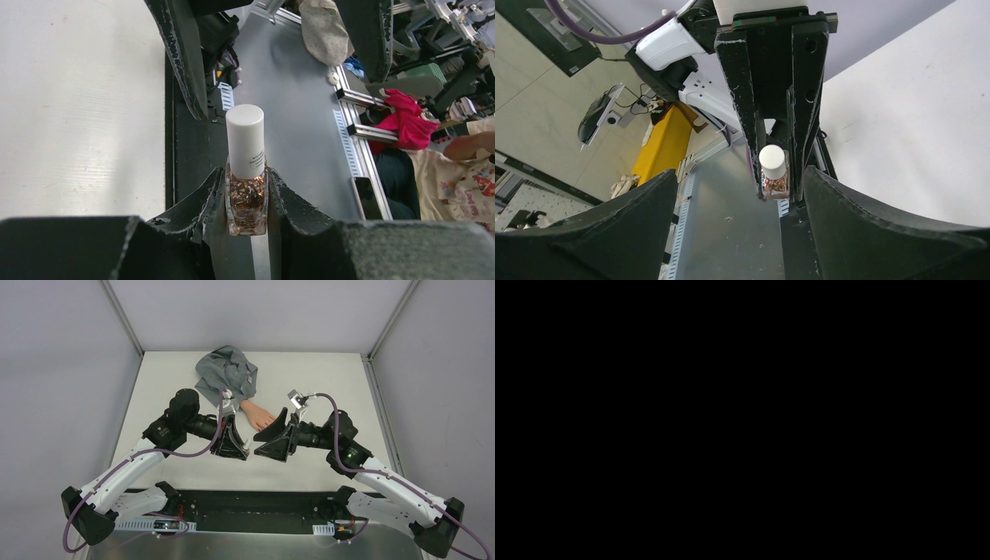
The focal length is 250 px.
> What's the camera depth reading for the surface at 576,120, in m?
Roughly 2.4 m.
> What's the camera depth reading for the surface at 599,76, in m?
Roughly 2.8 m.
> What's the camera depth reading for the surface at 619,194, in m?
Roughly 2.3 m.
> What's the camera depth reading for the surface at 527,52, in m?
Roughly 2.3 m.
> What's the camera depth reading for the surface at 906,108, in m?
Roughly 0.5 m.
